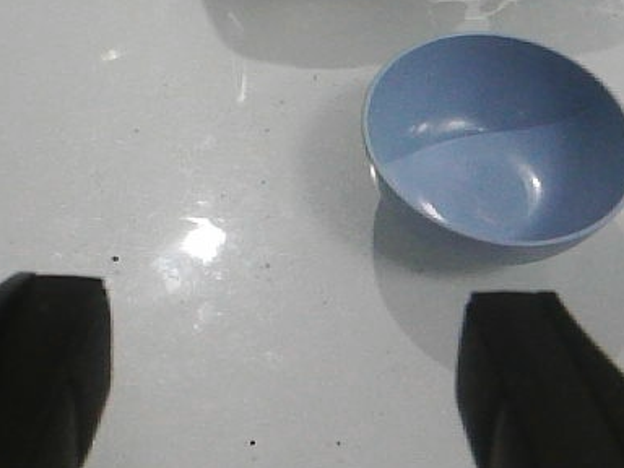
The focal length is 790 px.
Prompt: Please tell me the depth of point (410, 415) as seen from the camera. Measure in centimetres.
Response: 37.4 centimetres

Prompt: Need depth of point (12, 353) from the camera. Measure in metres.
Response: 0.095 metres

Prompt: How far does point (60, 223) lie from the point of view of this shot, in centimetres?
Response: 41.8 centimetres

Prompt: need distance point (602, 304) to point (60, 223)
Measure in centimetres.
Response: 27.9 centimetres

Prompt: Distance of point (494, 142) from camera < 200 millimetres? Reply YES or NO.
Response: NO

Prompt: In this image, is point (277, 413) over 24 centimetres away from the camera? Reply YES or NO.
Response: YES

